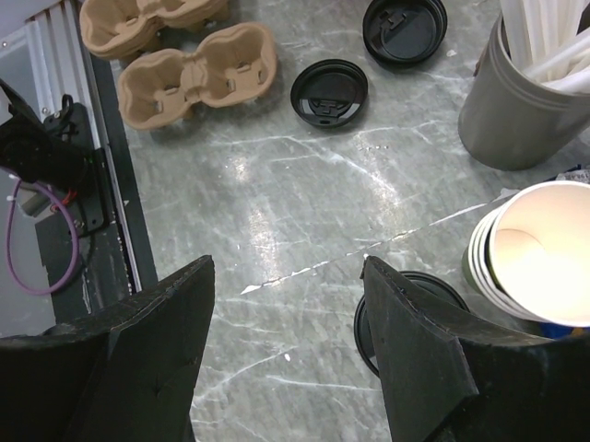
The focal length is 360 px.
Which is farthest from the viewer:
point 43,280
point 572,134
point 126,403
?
point 43,280

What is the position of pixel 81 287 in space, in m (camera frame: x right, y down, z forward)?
(-0.292, 0.091, 0.477)

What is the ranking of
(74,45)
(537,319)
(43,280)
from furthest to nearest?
(74,45) → (43,280) → (537,319)

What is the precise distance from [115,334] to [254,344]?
0.363 metres

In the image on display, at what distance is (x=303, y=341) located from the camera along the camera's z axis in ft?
1.319

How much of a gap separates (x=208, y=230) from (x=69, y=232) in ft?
0.681

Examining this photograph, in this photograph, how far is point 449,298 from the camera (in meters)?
0.267

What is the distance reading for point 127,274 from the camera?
1.538ft

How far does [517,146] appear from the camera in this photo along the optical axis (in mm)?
332

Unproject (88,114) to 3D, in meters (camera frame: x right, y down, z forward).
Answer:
(-0.316, -0.154, 0.531)

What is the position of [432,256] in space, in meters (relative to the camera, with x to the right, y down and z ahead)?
(0.140, 0.040, 0.386)

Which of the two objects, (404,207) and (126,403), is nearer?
(126,403)

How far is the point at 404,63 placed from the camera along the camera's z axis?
1.370 ft

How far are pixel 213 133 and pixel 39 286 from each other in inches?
12.62

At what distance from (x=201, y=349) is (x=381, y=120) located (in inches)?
14.33

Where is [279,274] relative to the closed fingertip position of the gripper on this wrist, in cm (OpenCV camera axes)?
(-2.0, 4.6, 27.3)

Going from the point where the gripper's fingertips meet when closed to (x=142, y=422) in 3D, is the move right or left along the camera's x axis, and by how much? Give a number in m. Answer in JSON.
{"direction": "left", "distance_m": 0.032}

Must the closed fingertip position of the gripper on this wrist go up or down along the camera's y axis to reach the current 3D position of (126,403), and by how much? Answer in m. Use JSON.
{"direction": "down", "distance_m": 0.021}

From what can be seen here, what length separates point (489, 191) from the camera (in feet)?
1.261

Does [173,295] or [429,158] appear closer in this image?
[173,295]

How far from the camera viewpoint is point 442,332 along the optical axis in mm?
73

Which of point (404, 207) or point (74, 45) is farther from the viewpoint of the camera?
point (74, 45)

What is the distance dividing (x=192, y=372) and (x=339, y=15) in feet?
1.560

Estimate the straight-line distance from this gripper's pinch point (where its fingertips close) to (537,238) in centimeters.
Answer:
17.9

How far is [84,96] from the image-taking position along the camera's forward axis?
0.540 metres

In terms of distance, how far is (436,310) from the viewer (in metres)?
0.089

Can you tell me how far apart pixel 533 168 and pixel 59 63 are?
68.0cm
